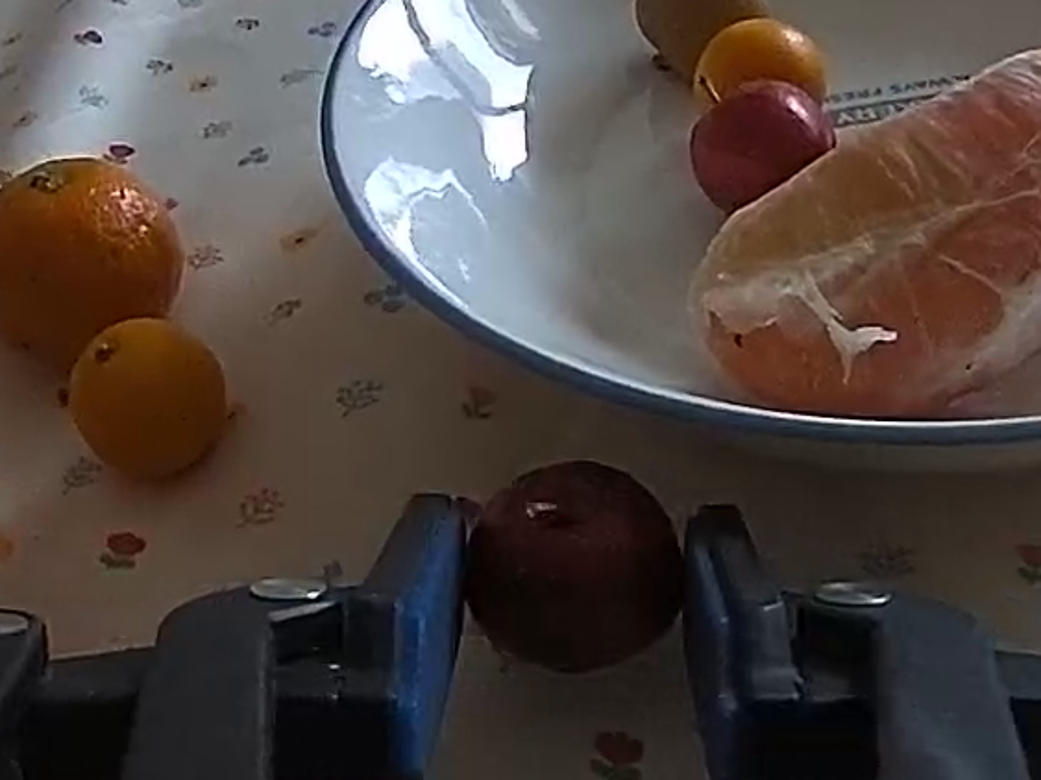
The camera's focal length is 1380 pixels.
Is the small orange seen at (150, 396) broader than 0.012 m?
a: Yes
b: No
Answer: a
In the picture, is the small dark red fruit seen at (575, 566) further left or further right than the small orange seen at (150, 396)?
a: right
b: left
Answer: a
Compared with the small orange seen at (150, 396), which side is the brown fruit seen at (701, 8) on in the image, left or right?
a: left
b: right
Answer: b
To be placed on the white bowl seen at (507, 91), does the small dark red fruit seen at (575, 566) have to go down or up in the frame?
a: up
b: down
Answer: a
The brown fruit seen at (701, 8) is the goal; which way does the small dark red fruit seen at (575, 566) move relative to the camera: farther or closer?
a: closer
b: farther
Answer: b
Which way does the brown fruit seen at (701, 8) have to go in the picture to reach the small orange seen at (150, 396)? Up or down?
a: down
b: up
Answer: a
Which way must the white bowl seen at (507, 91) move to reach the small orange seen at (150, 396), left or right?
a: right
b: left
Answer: b
